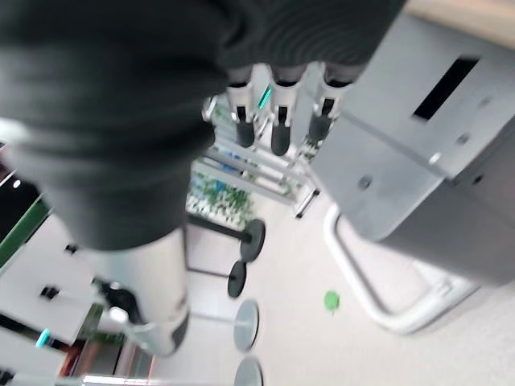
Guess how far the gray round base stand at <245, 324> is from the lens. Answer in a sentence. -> The camera depth at the gray round base stand at <245, 324> is 162 cm.
